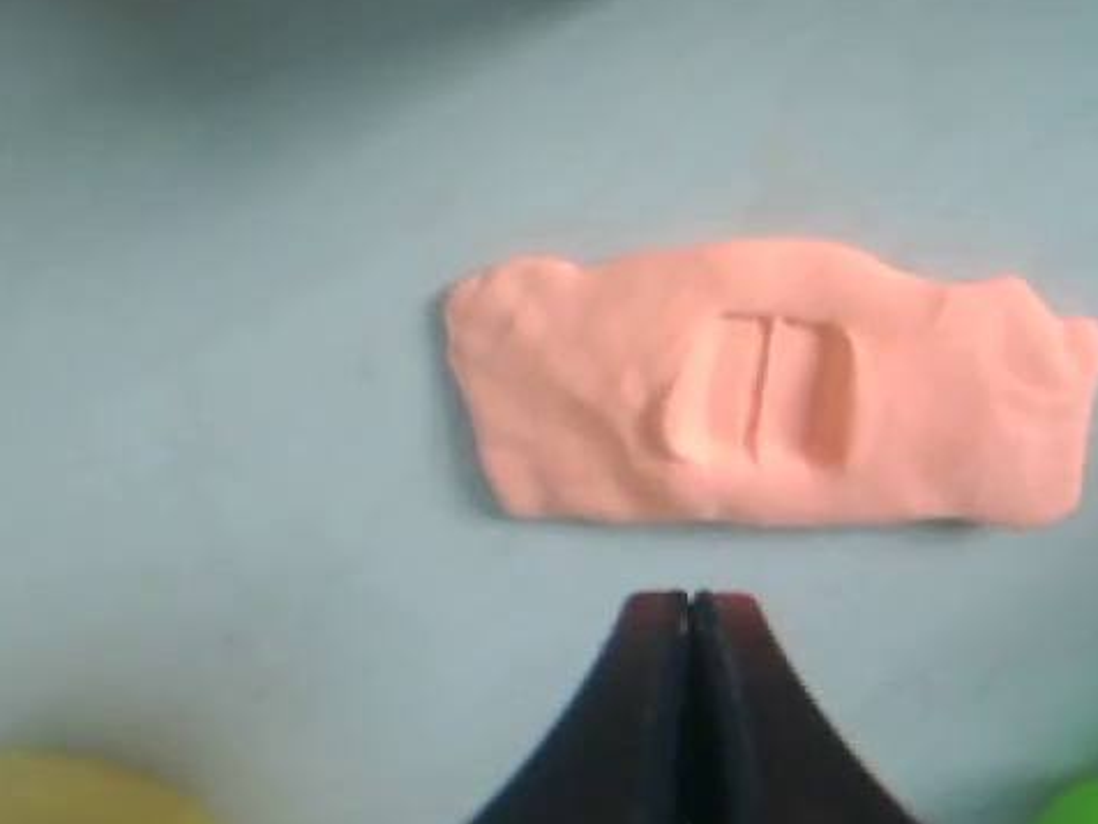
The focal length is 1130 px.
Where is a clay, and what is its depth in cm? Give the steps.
Pixel: (783, 381)
Endpoints: (460, 381), (1096, 381)
Size in the image = 1096 - 460 = 636 px
True size ≈ 9.2 cm
Depth = focal length · true size / size in the image = 1130 · 9.2 / 636 = 16.3 cm
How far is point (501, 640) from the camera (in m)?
0.19
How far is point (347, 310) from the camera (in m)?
0.17
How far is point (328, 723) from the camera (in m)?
0.19
